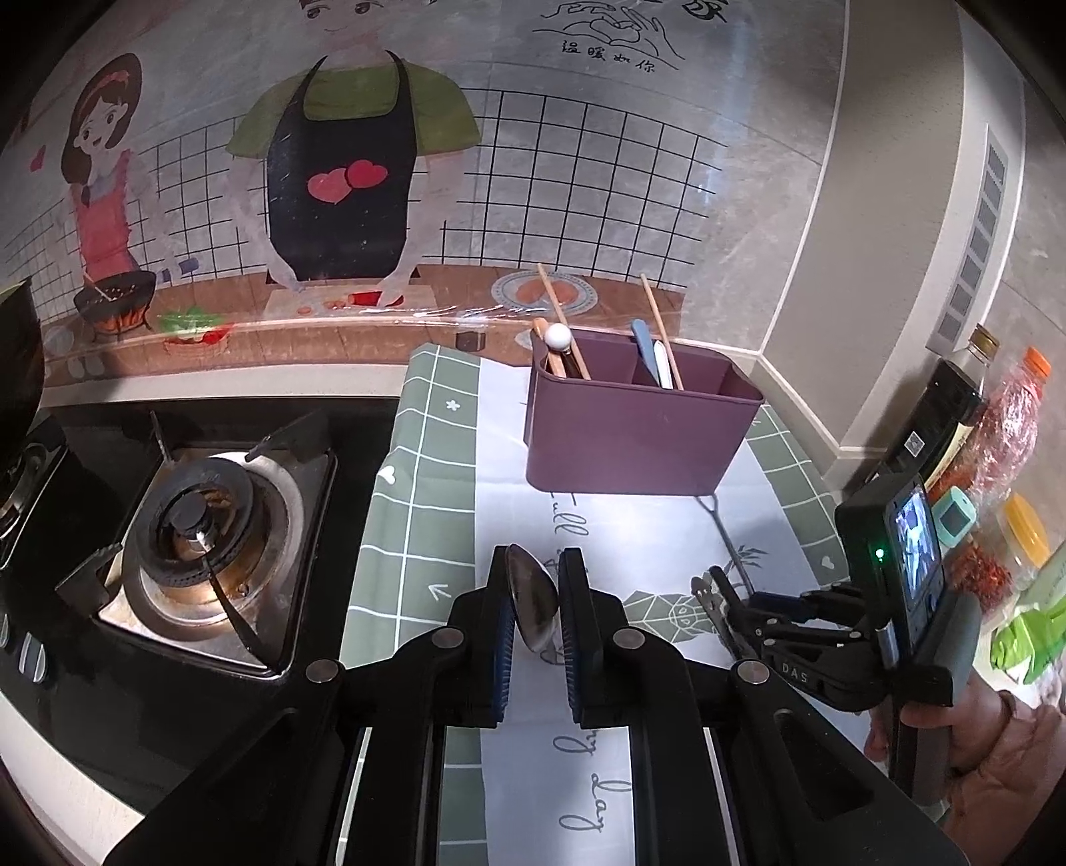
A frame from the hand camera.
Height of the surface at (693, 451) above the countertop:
2.1 inches
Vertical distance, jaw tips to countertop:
5.4 inches
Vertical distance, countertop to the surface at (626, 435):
2.6 inches
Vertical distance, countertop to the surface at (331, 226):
6.4 inches
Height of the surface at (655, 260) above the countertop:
5.9 inches
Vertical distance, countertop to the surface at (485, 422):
0.0 inches
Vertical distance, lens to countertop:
9.8 inches
